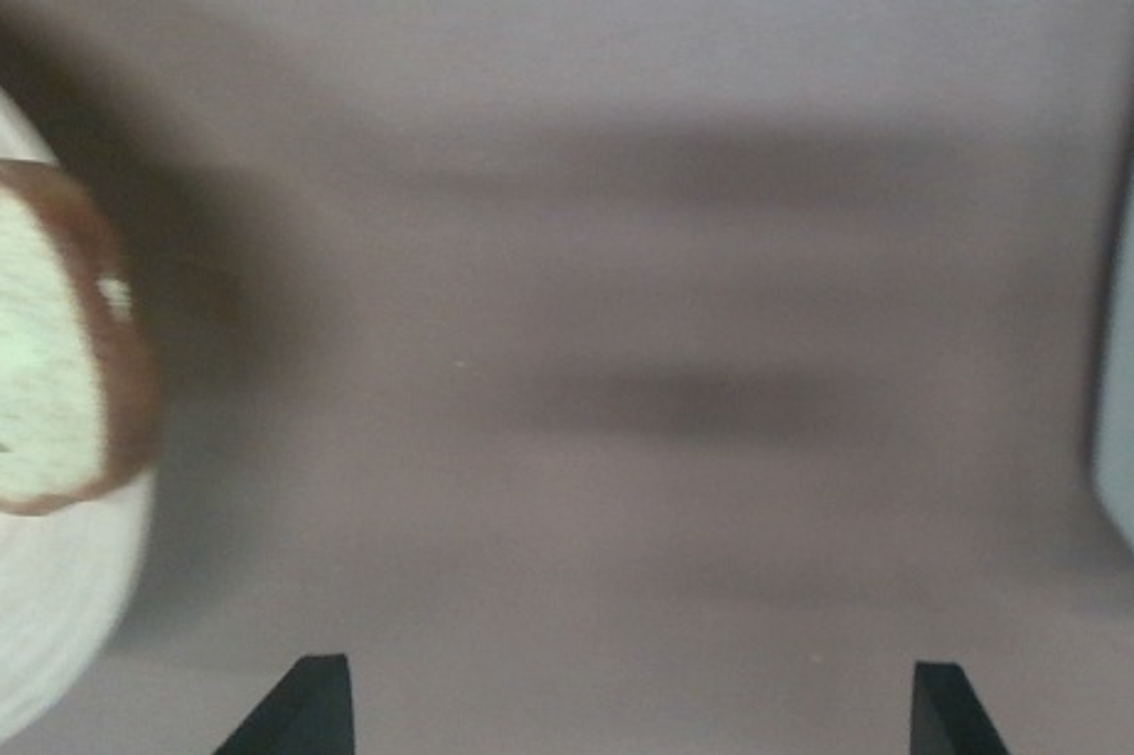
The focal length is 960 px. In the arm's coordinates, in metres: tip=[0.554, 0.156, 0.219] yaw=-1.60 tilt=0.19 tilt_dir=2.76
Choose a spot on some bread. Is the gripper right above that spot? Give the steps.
Bread: pixel (35, 377)
Going straight down, the gripper lands at: (709, 325)
Error right in the image ≈ -0.234 m
Error up in the image ≈ -0.004 m
Image right, in the arm's axes = (cos(yaw), sin(yaw)) = (cos(-1.60), sin(-1.60)) = (-0.029, -1.000)
Image up, in the arm's axes = (-sin(yaw), cos(yaw)) = (1.000, -0.029)
Move = error right × image right + error up × image up = -0.234 × (-0.029, -1.000) + (-0.004) × (1.000, -0.029) = (0.003, 0.234) m
Goal = tip + move = (0.554, 0.156) + (0.003, 0.234) = (0.557, 0.390) m
Length of the move = √(0.003² + 0.234²) = 0.234 m
Lined up (within 0.02 m)? 0.234 ≥ 0.02, so no
